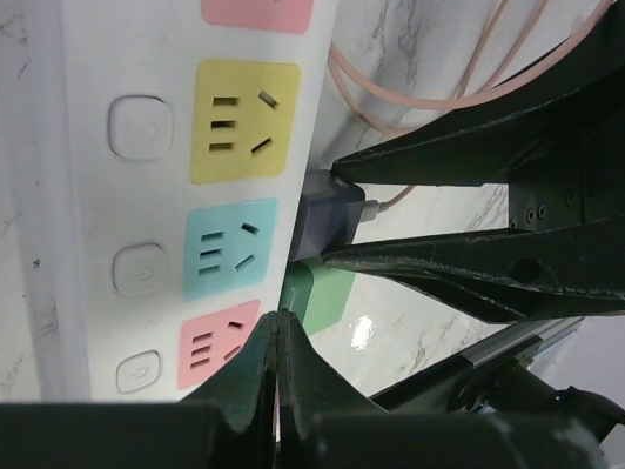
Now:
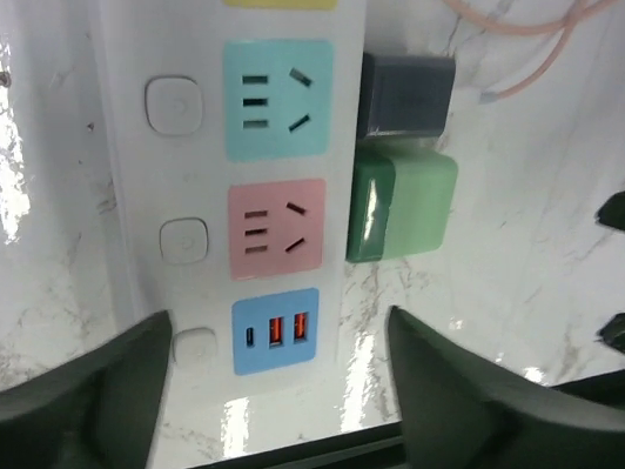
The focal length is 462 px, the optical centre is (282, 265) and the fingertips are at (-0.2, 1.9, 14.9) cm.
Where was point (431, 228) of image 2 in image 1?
[334, 311]
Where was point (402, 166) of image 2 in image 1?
[318, 272]
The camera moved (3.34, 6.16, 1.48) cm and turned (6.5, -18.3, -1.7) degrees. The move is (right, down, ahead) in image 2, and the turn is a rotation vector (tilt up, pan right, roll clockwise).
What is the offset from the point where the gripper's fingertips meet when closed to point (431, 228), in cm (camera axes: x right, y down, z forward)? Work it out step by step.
Same point in image 1: (334, 311)
Lens distortion: small
With the camera's turn undone = (334, 311) rotated by (-6.5, 18.3, 1.7) degrees = (495, 376)
Parallax in y = 376 - 228 = 148 px
Pixels from centre = 376 - 265 = 111 px
Depth = (focal length * move down - pixels from centre * move ahead) / parallax = (462 * 6.16 - 111 * 1.48) / 148 = (2845.92 - 164.28) / 148 = 2681.64 / 148 = 18.1 cm
Right of the camera = (x - centre x) * depth / focal length = (431 - 282) * 18.1 / 462 = 5.8 cm
Down from the camera = (y - centre y) * depth / focal length = (228 - 265) * 18.1 / 462 = -1.4 cm
Offset = (right, down, depth) - fingertips = (5.8, -1.4, 18.1) - (-0.2, 1.9, 14.9) = (6.0, -3.3, 3.2) cm
Would the fingertips close on that exact spot? no
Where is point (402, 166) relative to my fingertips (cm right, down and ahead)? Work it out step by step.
Same point in image 1: (318, 272)
Lens distortion: small
With the camera's turn undone = (318, 272) rotated by (-6.5, 18.3, 1.7) degrees = (476, 331)
Parallax in y = 331 - 166 = 165 px
Pixels from centre = 331 - 265 = 66 px
Depth = (focal length * move down - pixels from centre * move ahead) / parallax = (462 * 6.16 - 66 * 1.48) / 165 = (2845.92 - 97.68) / 165 = 2748.24 / 165 = 16.7 cm
Right of the camera = (x - centre x) * depth / focal length = (402 - 282) * 16.7 / 462 = 4.3 cm
Down from the camera = (y - centre y) * depth / focal length = (166 - 265) * 16.7 / 462 = -3.6 cm
Offset = (right, down, depth) - fingertips = (4.3, -3.6, 16.7) - (-0.2, 1.9, 14.9) = (4.5, -5.5, 1.8) cm
Would the fingertips close on that exact spot? no
